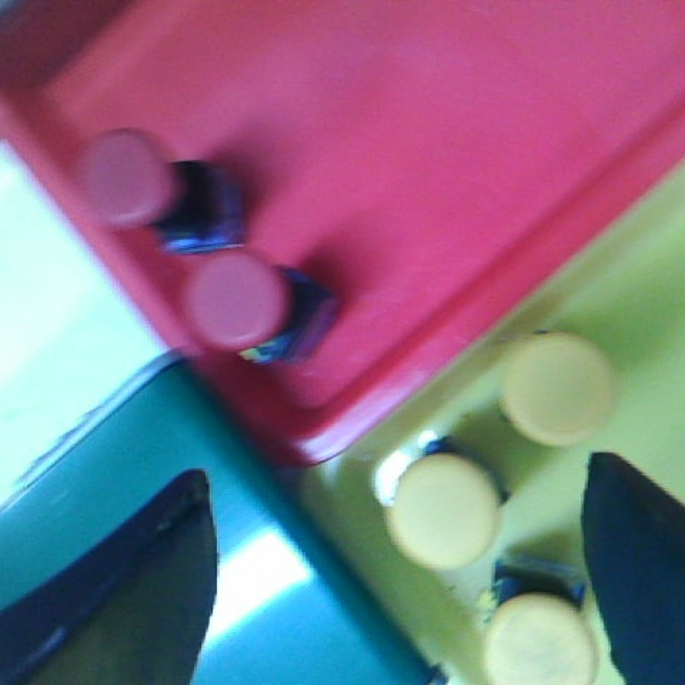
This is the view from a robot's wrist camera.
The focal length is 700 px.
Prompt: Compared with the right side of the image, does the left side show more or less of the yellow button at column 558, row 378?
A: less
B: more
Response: A: less

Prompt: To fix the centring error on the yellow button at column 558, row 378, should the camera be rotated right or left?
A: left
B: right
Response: B: right

